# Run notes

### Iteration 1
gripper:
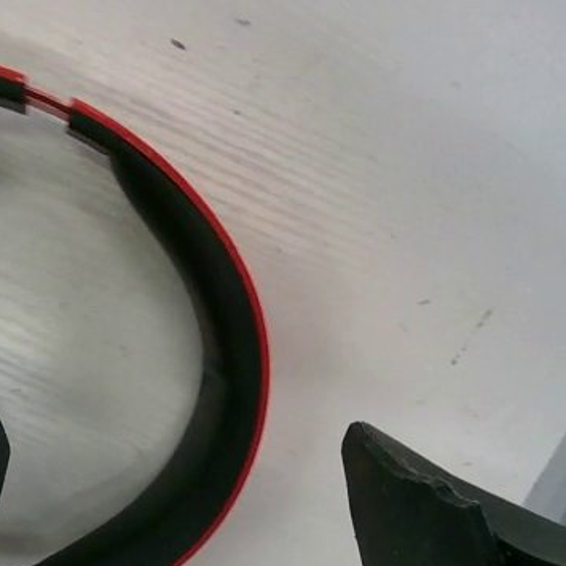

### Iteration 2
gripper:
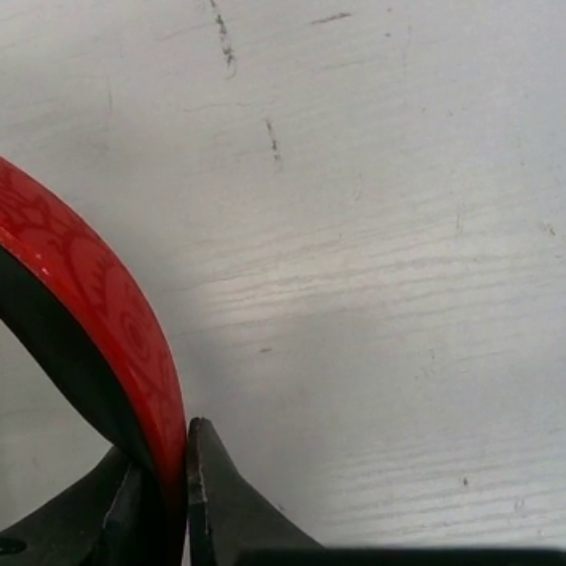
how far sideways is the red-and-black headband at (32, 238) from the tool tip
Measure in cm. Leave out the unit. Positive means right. -2.0
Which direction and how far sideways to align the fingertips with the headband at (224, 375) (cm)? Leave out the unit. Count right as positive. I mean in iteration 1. +1.4
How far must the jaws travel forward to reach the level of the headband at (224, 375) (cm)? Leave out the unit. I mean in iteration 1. 4.9
